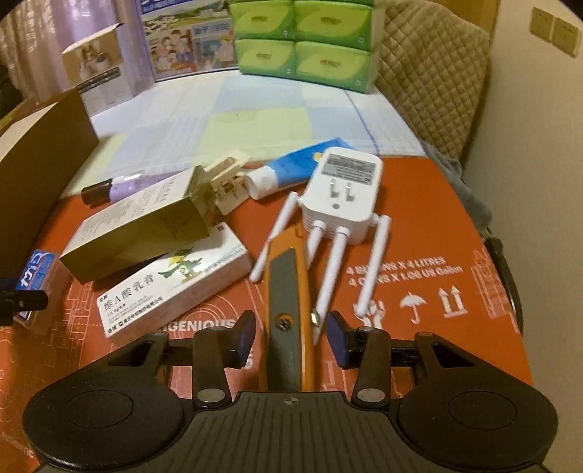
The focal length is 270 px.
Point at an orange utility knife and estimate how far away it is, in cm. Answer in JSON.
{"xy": [288, 360], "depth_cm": 13.1}
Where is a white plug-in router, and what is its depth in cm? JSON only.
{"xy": [337, 202], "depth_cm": 21.5}
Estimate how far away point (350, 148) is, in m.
0.309
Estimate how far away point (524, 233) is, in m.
0.558
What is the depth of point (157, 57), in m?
0.443
